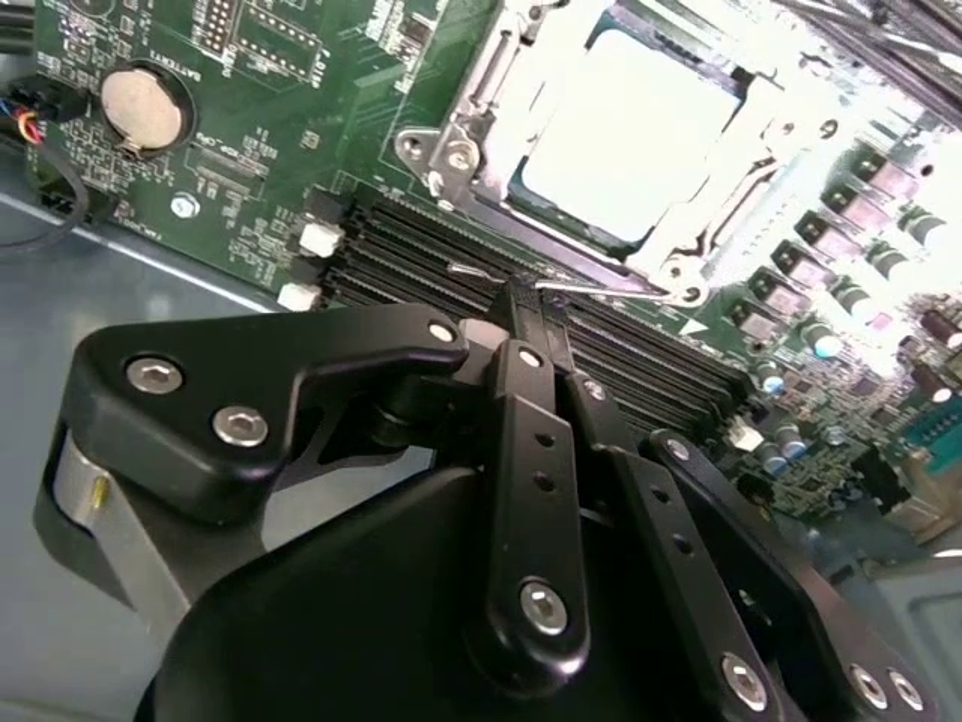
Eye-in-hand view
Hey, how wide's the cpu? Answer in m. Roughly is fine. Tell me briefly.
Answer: Maybe 0.04 m.
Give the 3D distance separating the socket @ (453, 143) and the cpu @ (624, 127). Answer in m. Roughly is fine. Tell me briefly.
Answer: 0.04 m
